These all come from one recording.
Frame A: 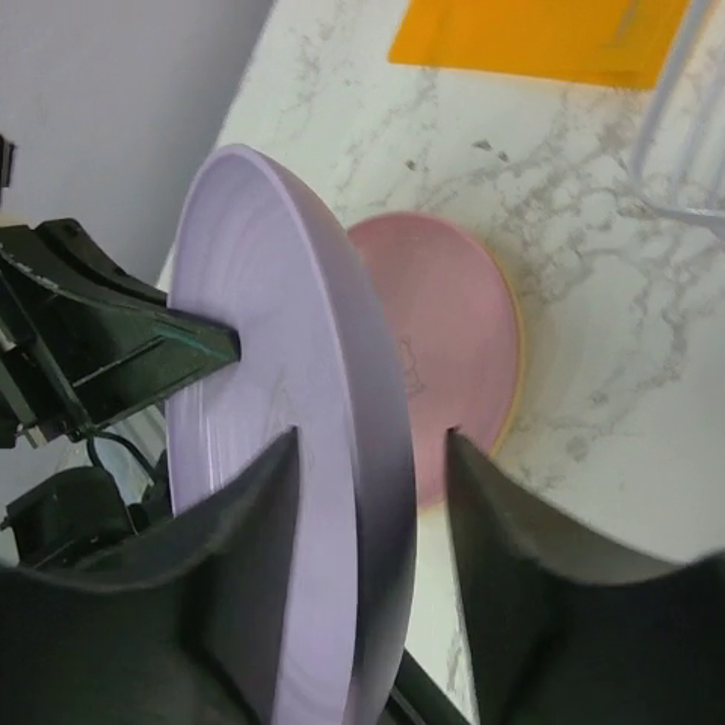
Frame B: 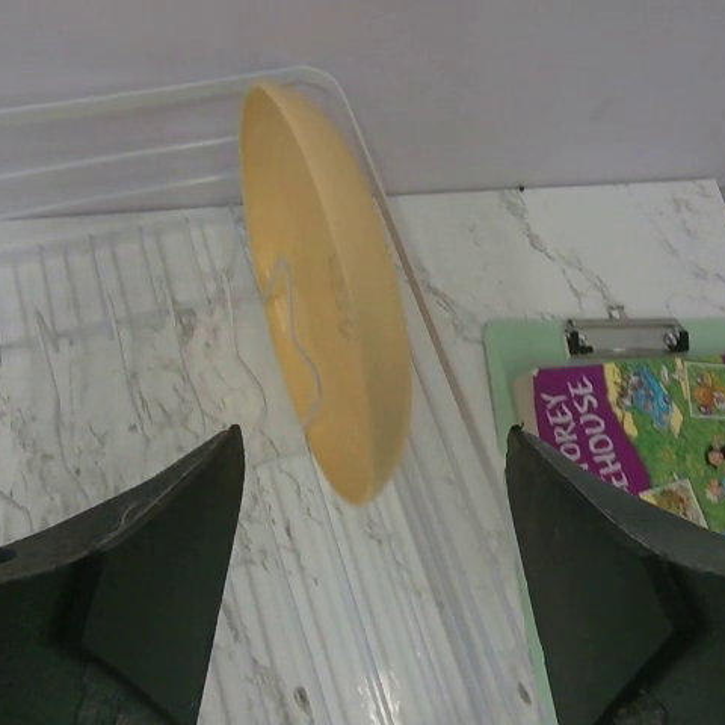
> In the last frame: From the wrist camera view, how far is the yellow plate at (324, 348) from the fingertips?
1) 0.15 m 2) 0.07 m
1) 0.15 m
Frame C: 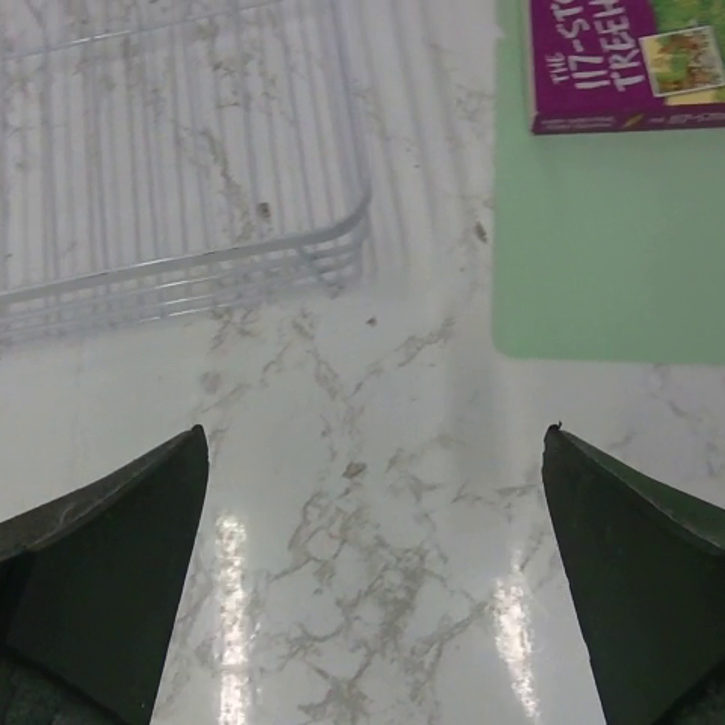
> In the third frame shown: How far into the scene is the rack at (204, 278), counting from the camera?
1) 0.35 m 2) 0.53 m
1) 0.35 m
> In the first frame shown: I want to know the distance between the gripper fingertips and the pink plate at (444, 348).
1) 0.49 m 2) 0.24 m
2) 0.24 m
